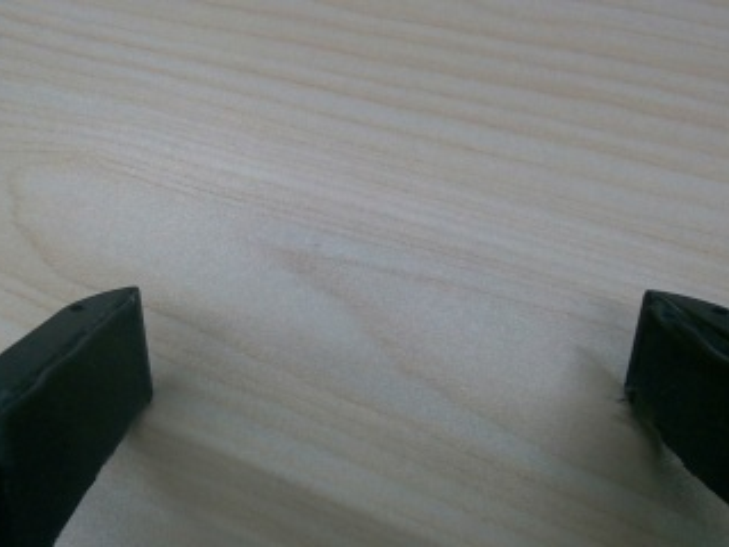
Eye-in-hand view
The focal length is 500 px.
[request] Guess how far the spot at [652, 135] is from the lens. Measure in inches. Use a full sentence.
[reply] The z-distance from the camera to the spot at [652, 135] is 5.1 in.
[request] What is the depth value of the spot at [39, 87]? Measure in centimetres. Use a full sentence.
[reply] The distance from the camera to the spot at [39, 87] is 13.2 cm.
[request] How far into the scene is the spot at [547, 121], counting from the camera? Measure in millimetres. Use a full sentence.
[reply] The spot at [547, 121] has a depth from the camera of 132 mm.
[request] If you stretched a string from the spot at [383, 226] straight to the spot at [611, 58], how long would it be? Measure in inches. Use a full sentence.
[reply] The spot at [611, 58] lies at a distance from the spot at [383, 226] of about 3.4 in.
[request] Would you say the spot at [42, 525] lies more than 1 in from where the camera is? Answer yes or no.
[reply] yes
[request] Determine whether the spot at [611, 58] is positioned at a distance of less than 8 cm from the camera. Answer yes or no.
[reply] no
